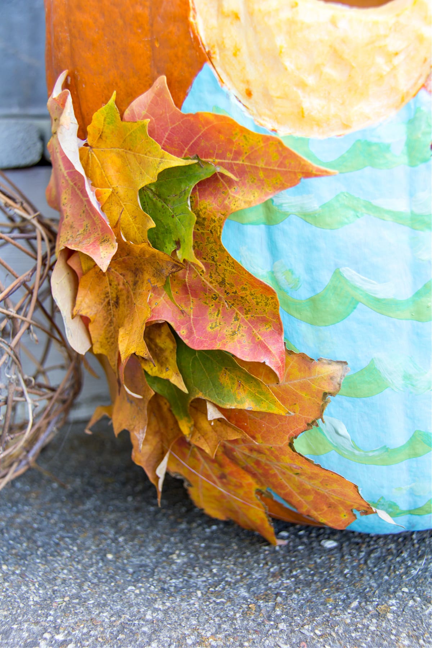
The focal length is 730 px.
> Say the depth of the pile of fall leaves at (189, 306).
0.364 metres
> In this picture, how far from the camera is the green leaf at (223, 380)?
0.374 metres
> How far back from the lens is the dried maple leaf at (219, 277)?
0.359 metres
> Could you work out the distance between the yellow autumn leaf at (124, 168) and the pile of fall leaves at (189, 306)?
0.075 metres
> What's the z-distance of the yellow autumn leaf at (124, 168) from the camera?
0.360 metres
> Guess how far point (373, 418) is from the lens.
0.376 metres
